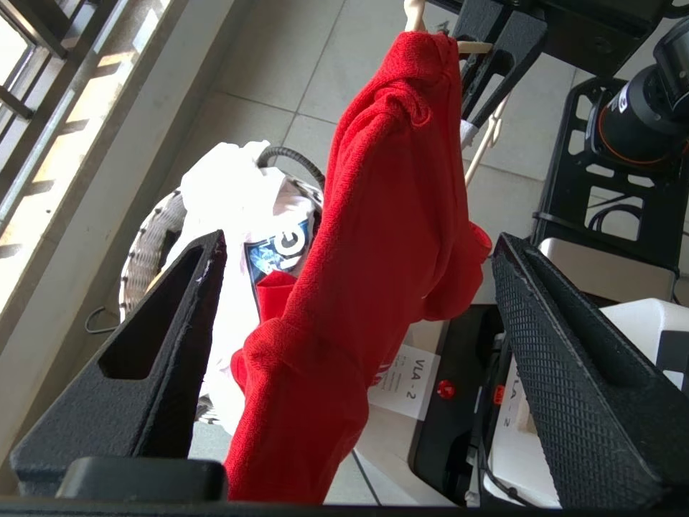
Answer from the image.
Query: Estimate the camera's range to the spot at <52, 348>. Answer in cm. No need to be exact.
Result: 92
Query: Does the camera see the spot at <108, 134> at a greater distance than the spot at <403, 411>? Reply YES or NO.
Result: YES
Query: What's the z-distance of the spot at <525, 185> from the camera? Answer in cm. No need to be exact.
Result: 109
